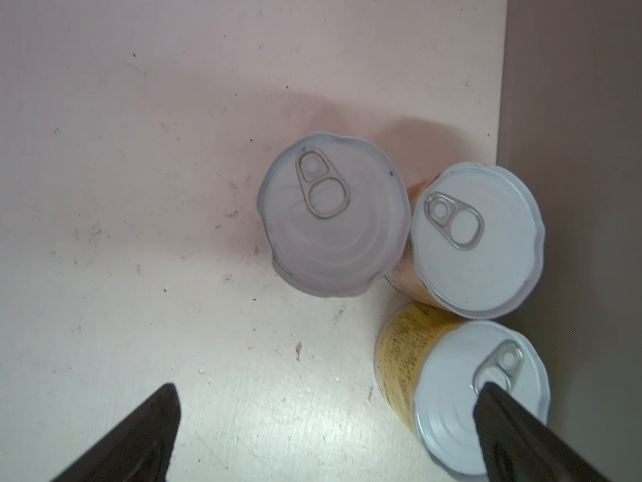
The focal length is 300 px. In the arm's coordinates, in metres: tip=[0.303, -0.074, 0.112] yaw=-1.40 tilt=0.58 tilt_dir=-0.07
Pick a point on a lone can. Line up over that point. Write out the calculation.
Lone can: at (334, 215)
Going straight down, the gripper lands at: (297, 331)
Error right in the image ≈ 0.012 m
Error up in the image ≈ 0.063 m
Image right, in the arm's axes = (cos(yaw), sin(yaw)) = (cos(-1.40), sin(-1.40)) = (0.170, -0.985)
Image up, in the arm's axes = (-sin(yaw), cos(yaw)) = (0.985, 0.170)
Move = error right × image right + error up × image up = 0.012 × (0.170, -0.985) + 0.063 × (0.985, 0.170) = (0.064, -0.001) m
New position = tip + move = (0.303, -0.074) + (0.064, -0.001) = (0.367, -0.075) m
Length of the move = √(0.064² + (-0.001)²) = 0.064 m
Lined up to begin with (within 0.02 m)? 0.064 ≥ 0.02, so no
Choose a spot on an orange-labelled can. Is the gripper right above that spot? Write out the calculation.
Orange-labelled can: at (476, 241)
Going straight down, the gripper lands at: (297, 331)
Error right in the image ≈ 0.086 m
Error up in the image ≈ 0.052 m
Image right, in the arm's axes = (cos(yaw), sin(yaw)) = (cos(-1.40), sin(-1.40)) = (0.170, -0.985)
Image up, in the arm's axes = (-sin(yaw), cos(yaw)) = (0.985, 0.170)
Move = error right × image right + error up × image up = 0.086 × (0.170, -0.985) + 0.052 × (0.985, 0.170) = (0.066, -0.076) m
New position = tip + move = (0.303, -0.074) + (0.066, -0.076) = (0.369, -0.150) m
Length of the move = √(0.066² + (-0.076)²) = 0.101 m
Lined up (within 0.02 m)? 0.101 ≥ 0.02, so no
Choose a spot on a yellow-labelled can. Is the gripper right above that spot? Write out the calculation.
Yellow-labelled can: at (445, 377)
Going straight down, the gripper lands at: (297, 331)
Error right in the image ≈ 0.068 m
Error up in the image ≈ -0.011 m
Image right, in the arm's axes = (cos(yaw), sin(yaw)) = (cos(-1.40), sin(-1.40)) = (0.170, -0.985)
Image up, in the arm's axes = (-sin(yaw), cos(yaw)) = (0.985, 0.170)
Move = error right × image right + error up × image up = 0.068 × (0.170, -0.985) + (-0.011) × (0.985, 0.170) = (0.001, -0.069) m
New position = tip + move = (0.303, -0.074) + (0.001, -0.069) = (0.304, -0.143) m
Length of the move = √(0.001² + (-0.069)²) = 0.069 m
Lined up (within 0.02 m)? 0.069 ≥ 0.02, so no
